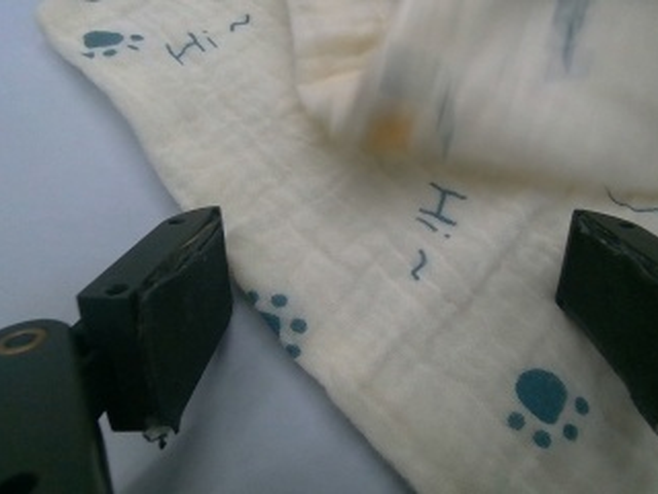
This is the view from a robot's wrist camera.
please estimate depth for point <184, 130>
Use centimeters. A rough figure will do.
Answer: around 12 centimeters
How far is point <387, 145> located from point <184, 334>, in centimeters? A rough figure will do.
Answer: around 6 centimeters
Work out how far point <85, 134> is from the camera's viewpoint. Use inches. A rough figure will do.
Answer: around 5 inches
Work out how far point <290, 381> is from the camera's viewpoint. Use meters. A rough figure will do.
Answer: around 0.10 meters
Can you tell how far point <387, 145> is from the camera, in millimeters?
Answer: around 101 millimeters
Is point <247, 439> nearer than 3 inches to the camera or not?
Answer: no
